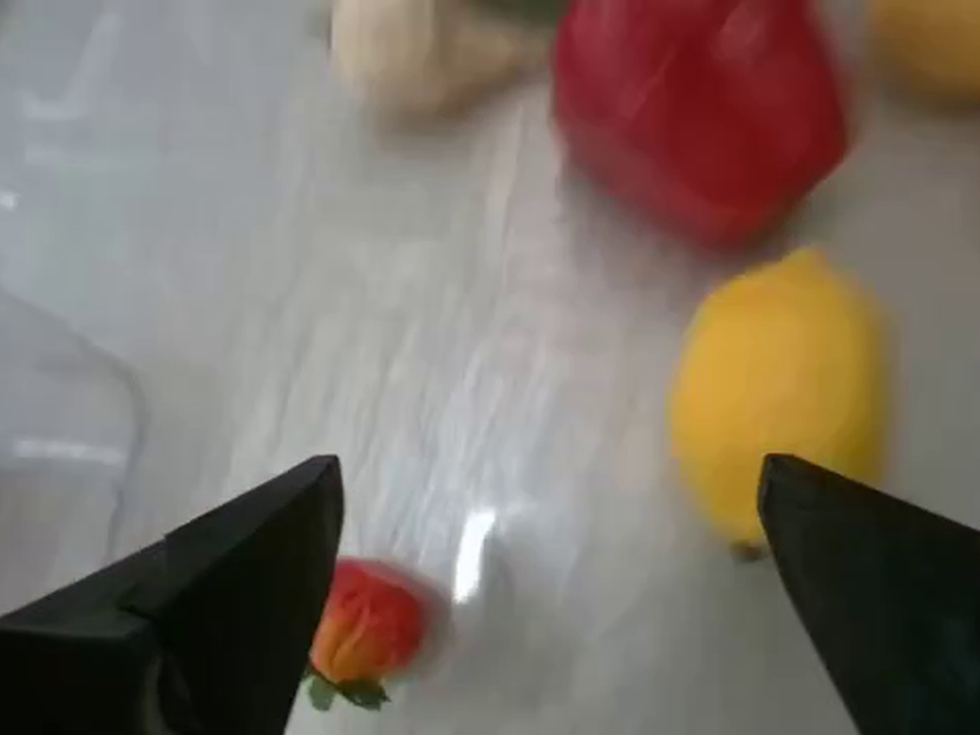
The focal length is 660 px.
Q: L/R offset to the lemon located at x=780, y=390 from the tips (cm)?
A: Right by 4.9 cm.
Q: Robot, how far forward along the approach axis is the lemon located at x=780, y=390 from your fingertips (cm)?
A: 2.9 cm.
Q: right of the claw: the red pepper located at x=695, y=84?
A: Yes.
